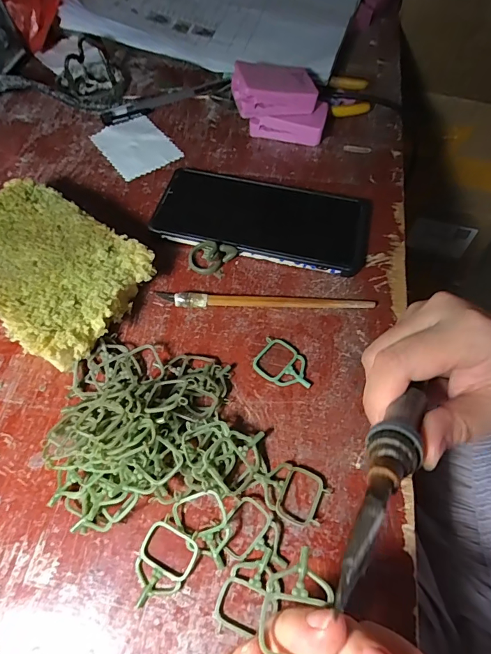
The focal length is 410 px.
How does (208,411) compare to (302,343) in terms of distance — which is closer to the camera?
(208,411)

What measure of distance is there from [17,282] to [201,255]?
12.9 centimetres

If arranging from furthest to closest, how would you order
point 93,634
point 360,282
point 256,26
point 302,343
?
point 256,26 > point 360,282 > point 302,343 > point 93,634

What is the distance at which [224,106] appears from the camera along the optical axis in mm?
419

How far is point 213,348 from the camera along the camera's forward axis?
27.5 centimetres

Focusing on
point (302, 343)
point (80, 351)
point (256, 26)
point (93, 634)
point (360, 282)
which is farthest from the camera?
point (256, 26)

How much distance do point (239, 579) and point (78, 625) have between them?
0.08 meters

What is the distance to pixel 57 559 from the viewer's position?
210 millimetres

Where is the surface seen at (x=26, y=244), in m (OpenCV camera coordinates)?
(-0.143, -0.054, 0.264)

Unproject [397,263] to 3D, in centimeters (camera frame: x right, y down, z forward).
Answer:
(11.7, -4.9, 31.6)

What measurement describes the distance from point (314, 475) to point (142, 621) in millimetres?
112

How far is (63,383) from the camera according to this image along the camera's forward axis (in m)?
0.26

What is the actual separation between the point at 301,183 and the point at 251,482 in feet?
0.85

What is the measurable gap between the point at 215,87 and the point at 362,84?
151mm

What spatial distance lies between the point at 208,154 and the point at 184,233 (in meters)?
0.11

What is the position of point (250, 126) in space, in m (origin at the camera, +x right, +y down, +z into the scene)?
(0.005, -0.193, 0.392)

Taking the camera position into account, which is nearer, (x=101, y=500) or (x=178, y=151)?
(x=101, y=500)

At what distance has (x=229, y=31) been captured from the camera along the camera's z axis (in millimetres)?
456

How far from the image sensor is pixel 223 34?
1.488 ft

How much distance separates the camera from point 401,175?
1.209 ft

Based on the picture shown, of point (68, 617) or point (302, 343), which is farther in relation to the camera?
point (302, 343)

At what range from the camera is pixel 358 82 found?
1.383 feet

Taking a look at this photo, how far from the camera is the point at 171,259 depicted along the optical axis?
0.32 m
